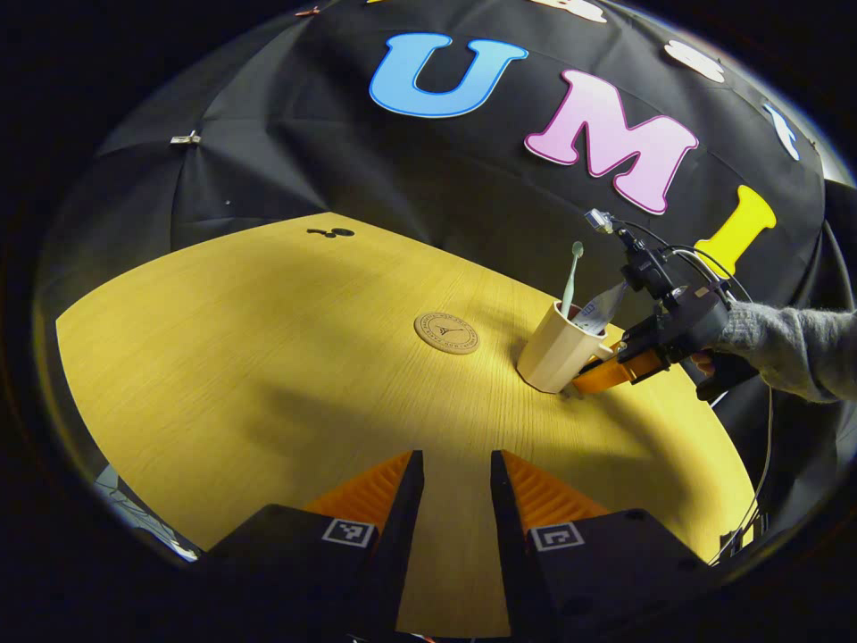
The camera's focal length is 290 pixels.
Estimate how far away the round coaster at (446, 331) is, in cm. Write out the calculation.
Real size ≈ 9.1 cm
Opposite edges: (417, 318), (476, 347)
Size in the image = sqrt((476 - 417)^2 + (347 - 318)^2) = 66 px
Distance = focal length * real size / size in the image = 290 * 9.1 / 66 = 40.0 cm
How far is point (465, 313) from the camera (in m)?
0.447
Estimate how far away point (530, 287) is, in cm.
68.6
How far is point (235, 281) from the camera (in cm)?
28.4
